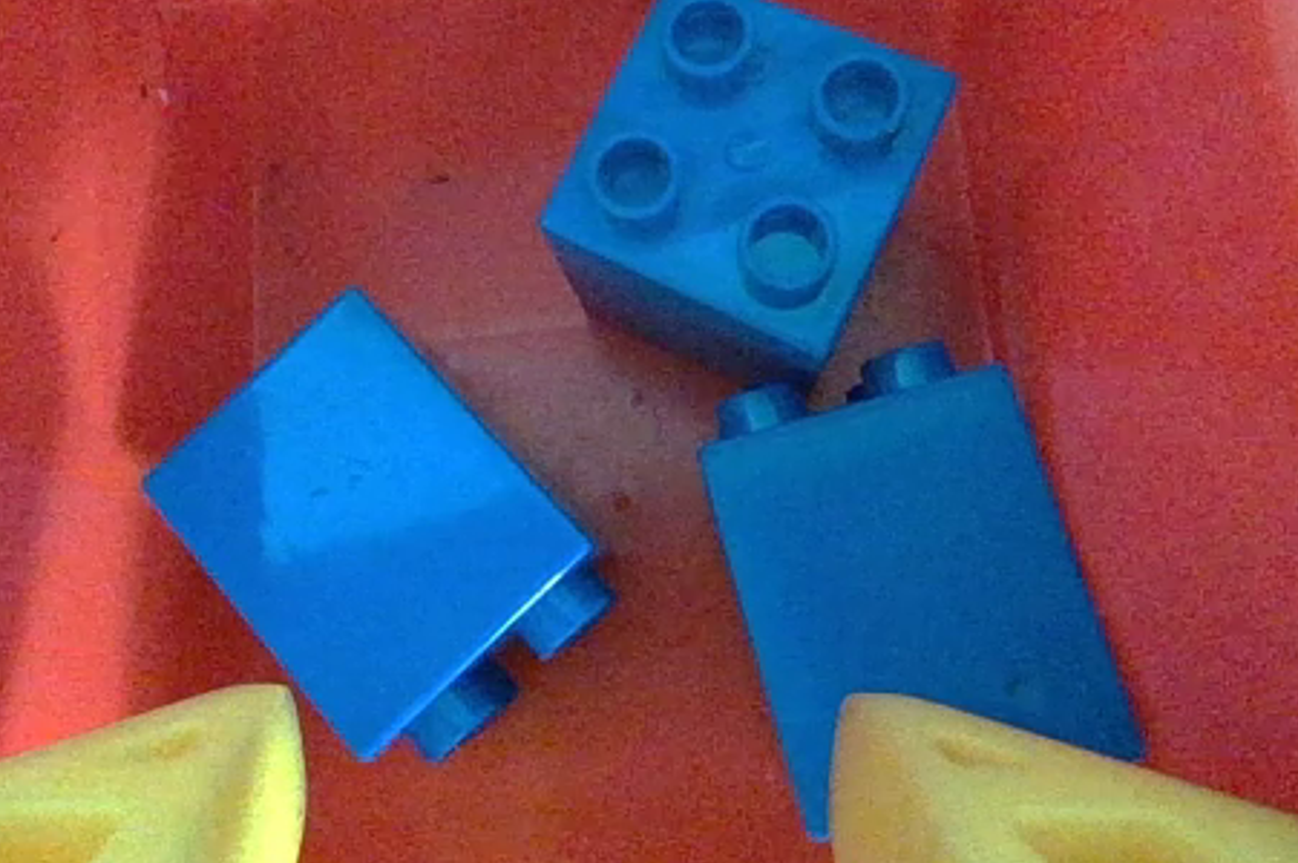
[request] To reach the blue brick at (x=893, y=527), does the blue lego at (x=375, y=533) need to go left or right, judging by the image?
[reply] Right.
[request] Is the blue lego at (x=375, y=533) wider than a width of 60 millimeters?
[reply] No.
